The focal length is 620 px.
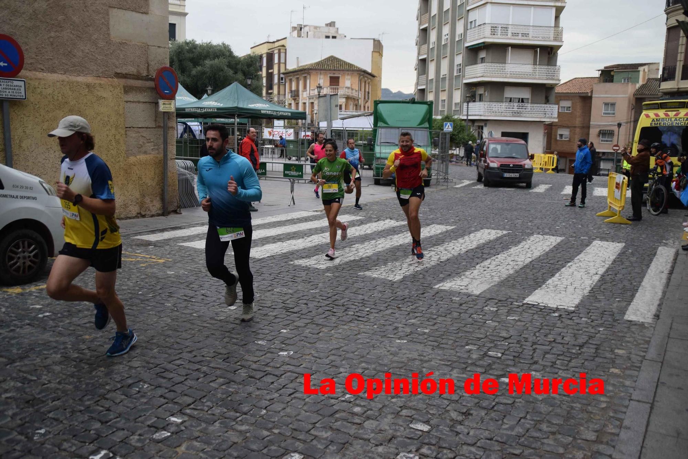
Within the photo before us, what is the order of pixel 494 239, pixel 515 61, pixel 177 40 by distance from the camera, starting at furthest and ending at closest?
pixel 177 40
pixel 515 61
pixel 494 239

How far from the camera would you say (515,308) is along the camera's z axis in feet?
22.4

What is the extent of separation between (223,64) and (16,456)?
5438 centimetres

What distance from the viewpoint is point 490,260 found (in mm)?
9422

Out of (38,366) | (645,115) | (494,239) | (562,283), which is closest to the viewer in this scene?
(38,366)

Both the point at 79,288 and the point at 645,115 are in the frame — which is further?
the point at 645,115

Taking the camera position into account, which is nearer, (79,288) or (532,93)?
(79,288)

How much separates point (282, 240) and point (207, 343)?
5402 mm

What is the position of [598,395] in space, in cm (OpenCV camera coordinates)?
(186, 121, 451)

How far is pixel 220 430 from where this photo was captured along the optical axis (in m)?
3.80

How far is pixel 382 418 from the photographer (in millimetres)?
4031

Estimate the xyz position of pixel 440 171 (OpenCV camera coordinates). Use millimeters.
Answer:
(3784, -2268, 24297)

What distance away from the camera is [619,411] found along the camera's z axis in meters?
4.23

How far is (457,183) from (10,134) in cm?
1767

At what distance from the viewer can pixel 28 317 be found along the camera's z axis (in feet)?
19.4

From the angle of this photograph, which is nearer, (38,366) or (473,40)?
(38,366)

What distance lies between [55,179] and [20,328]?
6.23m

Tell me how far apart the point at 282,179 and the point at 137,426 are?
19.3 metres

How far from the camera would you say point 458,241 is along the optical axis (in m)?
11.1

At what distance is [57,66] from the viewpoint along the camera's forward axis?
1103 centimetres

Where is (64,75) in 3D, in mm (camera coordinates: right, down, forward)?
(-5044, -2782, 11156)

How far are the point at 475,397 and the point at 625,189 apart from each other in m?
10.8

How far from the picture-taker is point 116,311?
193 inches
